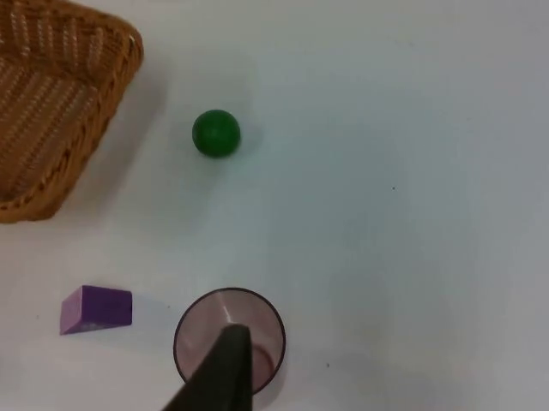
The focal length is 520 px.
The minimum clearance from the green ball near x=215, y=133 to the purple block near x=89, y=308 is 0.141m.
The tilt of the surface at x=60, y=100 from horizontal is 6 degrees.
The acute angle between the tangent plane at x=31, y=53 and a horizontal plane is 78 degrees.
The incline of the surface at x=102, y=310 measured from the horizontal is 49 degrees.
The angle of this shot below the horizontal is 61 degrees.
